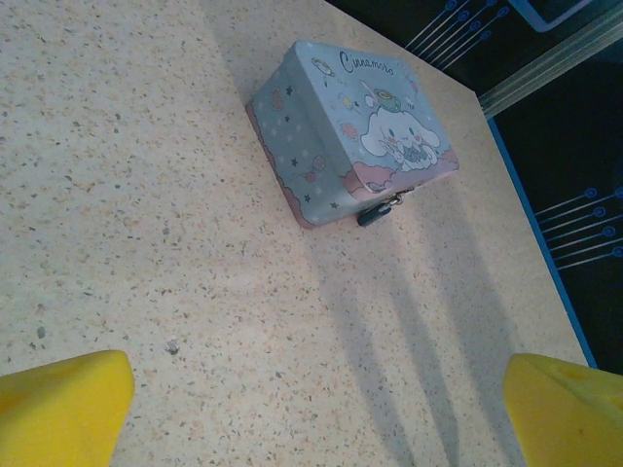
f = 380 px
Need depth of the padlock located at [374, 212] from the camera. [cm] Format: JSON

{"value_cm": 34.8}

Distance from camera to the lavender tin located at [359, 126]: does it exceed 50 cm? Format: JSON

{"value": false}

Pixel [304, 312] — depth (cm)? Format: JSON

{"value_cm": 28.3}

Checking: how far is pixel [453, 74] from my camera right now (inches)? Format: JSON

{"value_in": 28.1}

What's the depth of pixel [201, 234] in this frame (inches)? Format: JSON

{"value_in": 10.0}

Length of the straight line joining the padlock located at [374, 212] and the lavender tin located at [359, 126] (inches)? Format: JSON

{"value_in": 3.6}

